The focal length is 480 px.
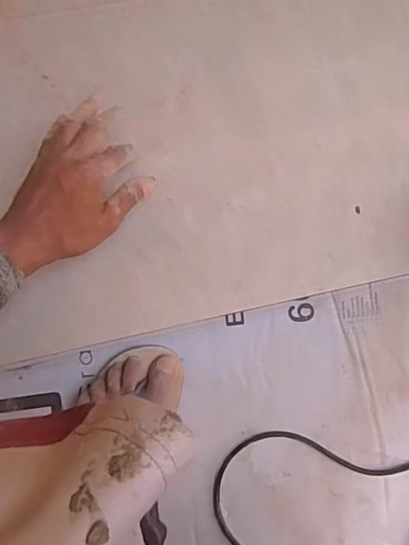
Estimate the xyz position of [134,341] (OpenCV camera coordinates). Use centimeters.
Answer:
(-7.9, 8.0, 58.8)

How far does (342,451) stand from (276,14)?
52.7 cm

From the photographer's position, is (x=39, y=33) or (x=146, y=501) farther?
(x=39, y=33)

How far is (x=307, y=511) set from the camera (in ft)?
1.957

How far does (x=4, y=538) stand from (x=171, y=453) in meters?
0.059

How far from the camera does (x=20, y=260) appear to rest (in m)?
0.407

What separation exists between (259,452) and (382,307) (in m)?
0.228

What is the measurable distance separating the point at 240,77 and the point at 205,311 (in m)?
0.267

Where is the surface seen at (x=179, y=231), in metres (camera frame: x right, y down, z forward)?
(-0.022, -0.043, 0.493)

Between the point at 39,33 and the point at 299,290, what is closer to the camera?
the point at 299,290

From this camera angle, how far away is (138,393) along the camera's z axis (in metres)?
0.561

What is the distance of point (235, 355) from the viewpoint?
581mm

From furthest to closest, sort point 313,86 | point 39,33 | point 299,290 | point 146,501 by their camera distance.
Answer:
point 39,33 > point 313,86 > point 299,290 > point 146,501

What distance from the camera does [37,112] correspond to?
53.6 centimetres

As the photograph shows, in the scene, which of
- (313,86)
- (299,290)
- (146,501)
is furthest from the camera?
(313,86)

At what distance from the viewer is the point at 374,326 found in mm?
574

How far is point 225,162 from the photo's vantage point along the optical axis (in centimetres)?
51.2

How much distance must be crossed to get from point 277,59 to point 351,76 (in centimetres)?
8.5

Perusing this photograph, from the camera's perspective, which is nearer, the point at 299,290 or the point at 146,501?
the point at 146,501

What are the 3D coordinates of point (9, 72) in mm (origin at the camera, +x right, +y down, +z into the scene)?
(-211, -223, 554)

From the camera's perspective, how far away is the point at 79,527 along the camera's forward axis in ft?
0.567

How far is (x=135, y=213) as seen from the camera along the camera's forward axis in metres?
0.492

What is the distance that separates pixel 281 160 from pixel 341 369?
0.261 metres
